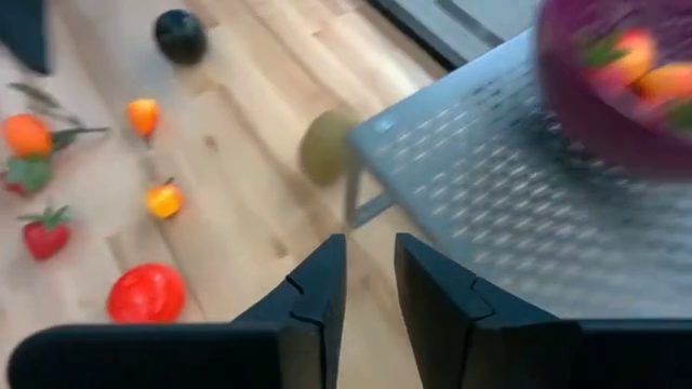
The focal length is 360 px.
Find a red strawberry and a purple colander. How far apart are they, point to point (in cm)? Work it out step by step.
Red strawberry: pixel (47, 230), depth ≈ 29.9 cm
Purple colander: pixel (635, 144), depth ≈ 14.2 cm
Offset in the image plane ≈ 37.6 cm
Depth offset = 29.9 - 14.2 = 15.7 cm
Straight-line distance = √(offset in the image plane² + depth offset²) = √(37.6² + 15.7²) = 40.7 cm
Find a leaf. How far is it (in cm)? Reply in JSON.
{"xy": [39, 98], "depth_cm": 38.3}
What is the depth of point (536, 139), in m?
0.213
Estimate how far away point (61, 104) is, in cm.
39.4
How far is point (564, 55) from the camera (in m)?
0.152
